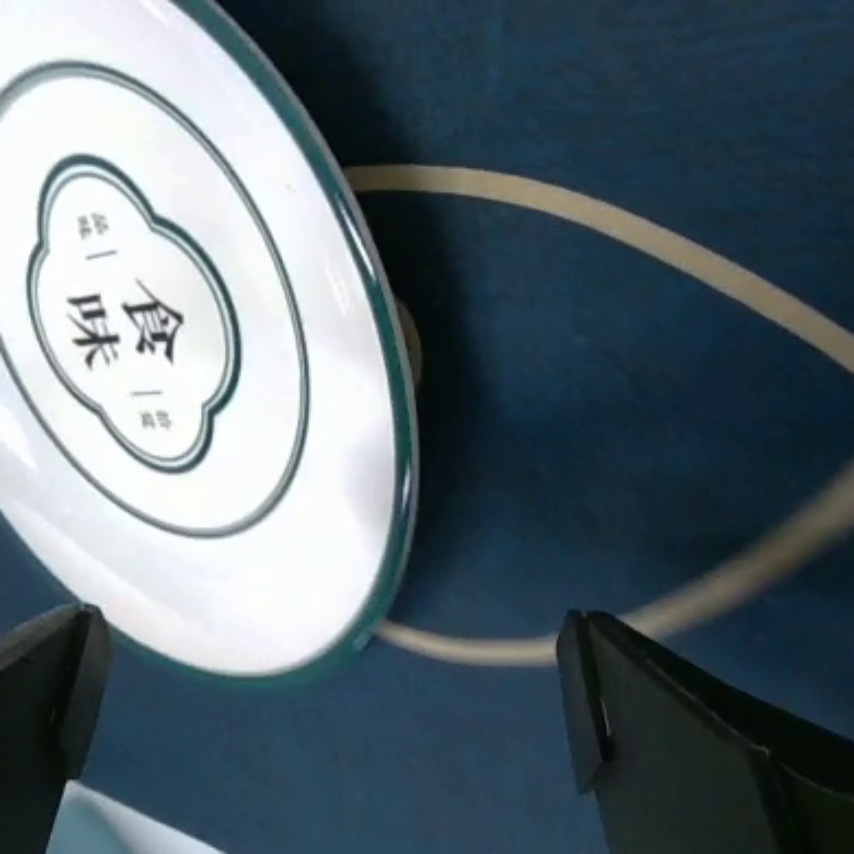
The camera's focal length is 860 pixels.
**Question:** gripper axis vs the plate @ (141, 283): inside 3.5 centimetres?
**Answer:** No.

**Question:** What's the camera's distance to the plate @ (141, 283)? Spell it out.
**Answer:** Twenty centimetres.

